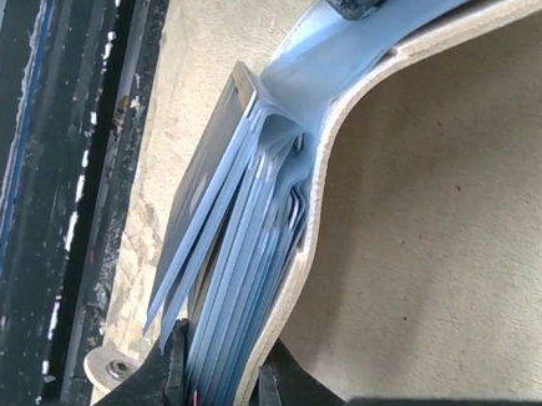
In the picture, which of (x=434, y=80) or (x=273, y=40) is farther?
(x=273, y=40)

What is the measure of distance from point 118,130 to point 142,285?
78mm

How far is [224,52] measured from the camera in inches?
8.56

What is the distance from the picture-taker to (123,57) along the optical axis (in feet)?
0.858

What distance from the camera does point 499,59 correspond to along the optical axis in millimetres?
154

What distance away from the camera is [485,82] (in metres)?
0.155

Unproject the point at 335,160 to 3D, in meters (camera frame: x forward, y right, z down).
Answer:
(0.180, 0.021, -0.014)

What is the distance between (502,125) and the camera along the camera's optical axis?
0.495 ft

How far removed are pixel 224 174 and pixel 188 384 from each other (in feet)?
0.131

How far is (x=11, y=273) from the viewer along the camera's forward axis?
0.934ft

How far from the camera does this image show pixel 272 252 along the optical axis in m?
0.105

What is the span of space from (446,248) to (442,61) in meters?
0.055

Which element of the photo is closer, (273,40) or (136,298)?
(273,40)

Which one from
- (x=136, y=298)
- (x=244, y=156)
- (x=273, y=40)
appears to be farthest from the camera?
(x=136, y=298)

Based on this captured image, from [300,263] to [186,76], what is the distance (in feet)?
0.482

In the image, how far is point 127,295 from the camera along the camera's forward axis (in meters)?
0.234

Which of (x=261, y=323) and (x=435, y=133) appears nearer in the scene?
(x=261, y=323)

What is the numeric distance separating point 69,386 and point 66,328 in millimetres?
28

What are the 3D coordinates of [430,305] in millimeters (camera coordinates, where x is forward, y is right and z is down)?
(155, 45, 29)

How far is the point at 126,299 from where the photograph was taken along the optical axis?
0.766 ft

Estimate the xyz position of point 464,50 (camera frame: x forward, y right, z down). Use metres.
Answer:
(0.160, 0.055, -0.044)

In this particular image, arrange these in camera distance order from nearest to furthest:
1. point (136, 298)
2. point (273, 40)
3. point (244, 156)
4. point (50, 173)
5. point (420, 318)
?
1. point (244, 156)
2. point (420, 318)
3. point (273, 40)
4. point (136, 298)
5. point (50, 173)

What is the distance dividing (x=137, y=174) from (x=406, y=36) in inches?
6.34
